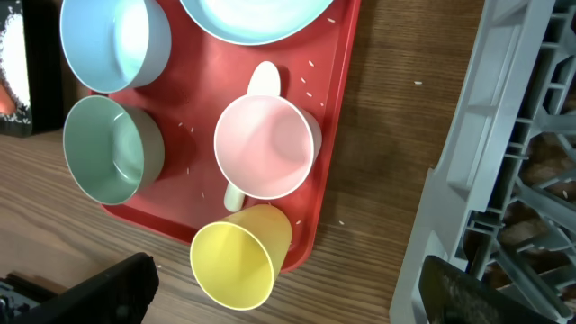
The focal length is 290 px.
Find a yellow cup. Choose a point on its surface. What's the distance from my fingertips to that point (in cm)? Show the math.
Where the fingertips would meet: at (284, 268), depth: about 9.5 cm
Yellow cup: at (240, 244), depth: about 29.6 cm
Forward = object depth - fingertip depth = 29.6 - 9.5 = 20.1 cm
Right of the fingertips: about -4.5 cm
Down from the fingertips: about 4.9 cm
Straight-line distance = sqrt(forward^2 + right^2 + down^2) = sqrt(20.1^2 + (-4.5)^2 + 4.9^2) = 21.2 cm
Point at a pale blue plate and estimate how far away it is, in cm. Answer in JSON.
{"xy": [250, 22], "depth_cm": 27.7}
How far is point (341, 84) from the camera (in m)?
0.251
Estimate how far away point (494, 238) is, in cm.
22.5
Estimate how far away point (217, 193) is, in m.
0.326
